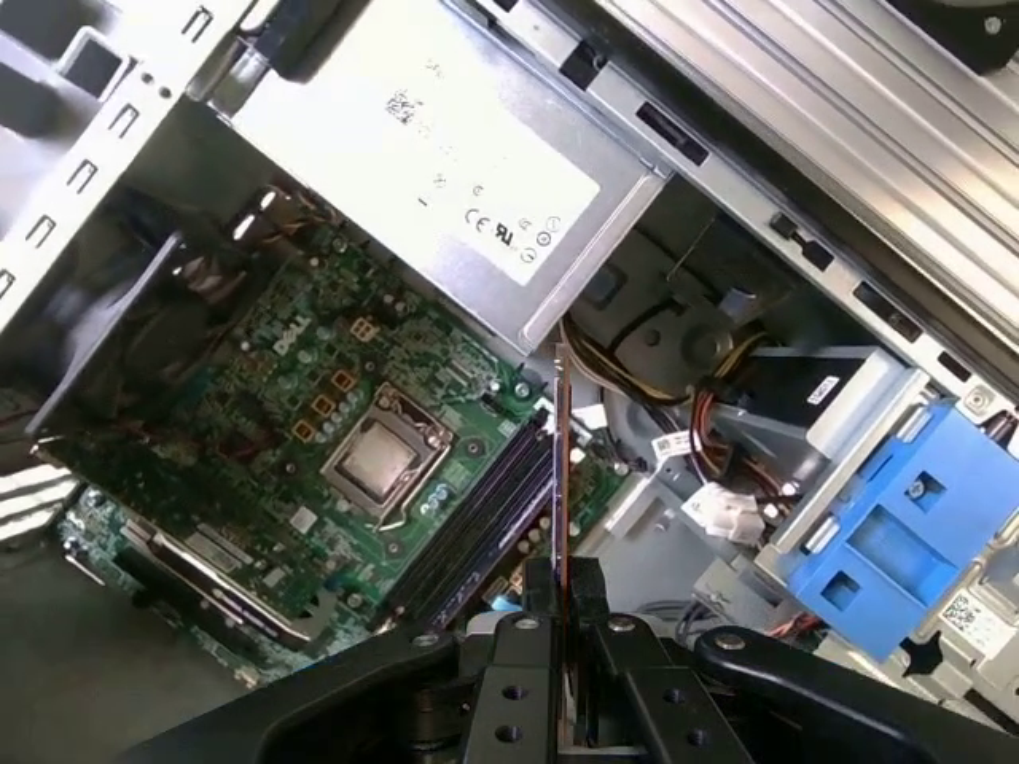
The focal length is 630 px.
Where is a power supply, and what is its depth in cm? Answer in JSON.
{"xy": [464, 177], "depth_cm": 21.3}
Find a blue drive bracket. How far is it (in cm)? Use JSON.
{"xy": [892, 543], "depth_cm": 21.5}
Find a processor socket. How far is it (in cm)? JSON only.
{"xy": [384, 462], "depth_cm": 35.8}
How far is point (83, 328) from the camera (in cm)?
21.7
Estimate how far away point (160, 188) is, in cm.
22.9
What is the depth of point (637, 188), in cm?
21.3
